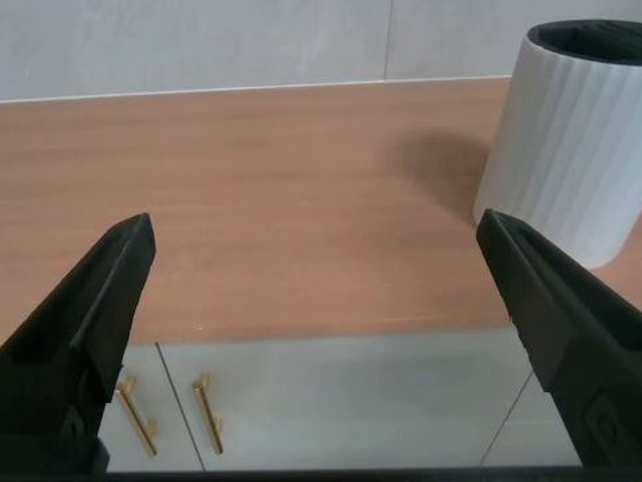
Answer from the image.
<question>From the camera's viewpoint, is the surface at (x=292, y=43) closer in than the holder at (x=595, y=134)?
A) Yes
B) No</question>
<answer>B</answer>
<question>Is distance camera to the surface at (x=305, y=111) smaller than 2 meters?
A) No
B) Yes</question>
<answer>B</answer>
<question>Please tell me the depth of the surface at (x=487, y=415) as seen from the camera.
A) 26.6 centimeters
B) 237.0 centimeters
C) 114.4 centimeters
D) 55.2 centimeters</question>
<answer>D</answer>
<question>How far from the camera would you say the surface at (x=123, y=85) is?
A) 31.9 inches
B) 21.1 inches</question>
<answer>A</answer>
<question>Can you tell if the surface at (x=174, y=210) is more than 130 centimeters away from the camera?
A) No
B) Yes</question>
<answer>A</answer>
